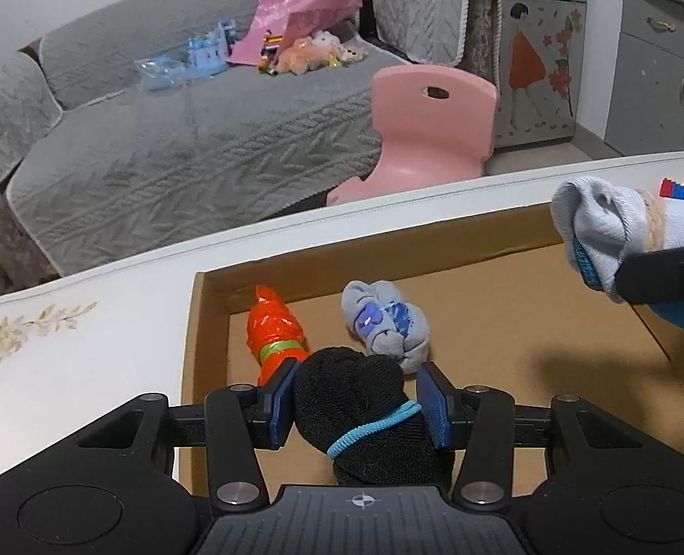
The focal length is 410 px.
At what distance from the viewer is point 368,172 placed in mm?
1029

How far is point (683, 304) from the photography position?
0.367 feet

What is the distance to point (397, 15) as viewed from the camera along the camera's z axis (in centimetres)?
100.0

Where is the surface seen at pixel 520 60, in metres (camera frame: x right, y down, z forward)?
(0.571, -0.707, 1.124)

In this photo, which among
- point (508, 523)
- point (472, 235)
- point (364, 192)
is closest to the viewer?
point (508, 523)

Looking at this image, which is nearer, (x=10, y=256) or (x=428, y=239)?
(x=428, y=239)

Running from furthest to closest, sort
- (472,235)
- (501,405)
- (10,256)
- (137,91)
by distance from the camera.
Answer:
(137,91)
(10,256)
(472,235)
(501,405)

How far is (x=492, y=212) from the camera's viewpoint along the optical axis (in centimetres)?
30.2

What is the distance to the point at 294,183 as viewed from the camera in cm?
102.9

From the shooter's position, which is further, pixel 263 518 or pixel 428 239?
pixel 428 239

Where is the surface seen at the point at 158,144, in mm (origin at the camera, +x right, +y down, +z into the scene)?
(-444, -318, 896)

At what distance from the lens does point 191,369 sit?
22.2 centimetres

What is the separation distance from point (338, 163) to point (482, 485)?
101.4 cm

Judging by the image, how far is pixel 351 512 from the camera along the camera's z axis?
2.26 inches

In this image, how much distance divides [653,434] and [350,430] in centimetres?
21.1

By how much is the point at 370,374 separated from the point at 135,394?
0.739 feet

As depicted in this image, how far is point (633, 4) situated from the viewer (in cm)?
82.1

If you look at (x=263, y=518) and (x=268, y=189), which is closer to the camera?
(x=263, y=518)

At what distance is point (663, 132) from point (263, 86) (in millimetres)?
1179

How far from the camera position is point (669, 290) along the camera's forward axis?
106 millimetres

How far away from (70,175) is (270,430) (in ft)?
3.504

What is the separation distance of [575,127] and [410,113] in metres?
0.974

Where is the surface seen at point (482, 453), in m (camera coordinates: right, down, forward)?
(0.027, 0.034, 0.072)
